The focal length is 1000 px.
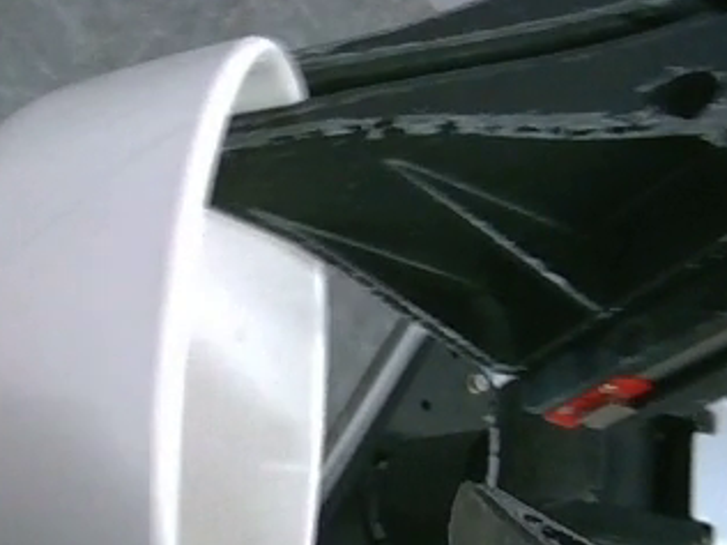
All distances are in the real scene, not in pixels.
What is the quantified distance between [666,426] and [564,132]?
0.26m

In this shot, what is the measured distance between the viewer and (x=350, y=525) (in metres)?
0.46

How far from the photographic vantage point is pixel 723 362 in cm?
18.1

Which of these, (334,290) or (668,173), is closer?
(668,173)

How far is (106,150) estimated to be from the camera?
110 millimetres

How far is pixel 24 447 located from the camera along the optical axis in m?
0.10

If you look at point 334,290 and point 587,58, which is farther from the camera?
point 334,290

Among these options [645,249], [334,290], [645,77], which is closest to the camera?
[645,77]

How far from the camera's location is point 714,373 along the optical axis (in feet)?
0.60

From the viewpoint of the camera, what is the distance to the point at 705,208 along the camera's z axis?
173mm

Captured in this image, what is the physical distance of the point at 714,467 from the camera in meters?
0.40

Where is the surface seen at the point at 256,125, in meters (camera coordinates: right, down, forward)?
(-0.018, -0.024, 0.165)

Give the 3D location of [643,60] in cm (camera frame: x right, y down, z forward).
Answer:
(4.0, -3.1, 16.1)

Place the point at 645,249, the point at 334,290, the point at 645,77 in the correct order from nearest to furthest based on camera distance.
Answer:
the point at 645,77
the point at 645,249
the point at 334,290

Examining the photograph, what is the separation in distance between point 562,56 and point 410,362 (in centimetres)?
37.0

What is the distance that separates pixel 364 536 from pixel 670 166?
32.5 cm

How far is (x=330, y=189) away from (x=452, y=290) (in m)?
0.03

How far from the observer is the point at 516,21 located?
16.9 centimetres

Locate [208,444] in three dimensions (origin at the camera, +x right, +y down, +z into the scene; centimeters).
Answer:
(-2.8, 3.1, 17.7)

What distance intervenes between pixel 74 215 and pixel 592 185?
0.322ft

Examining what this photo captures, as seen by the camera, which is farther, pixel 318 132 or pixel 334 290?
pixel 334 290

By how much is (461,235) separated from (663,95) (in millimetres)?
42

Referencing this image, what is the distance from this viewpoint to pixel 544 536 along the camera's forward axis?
0.12 meters
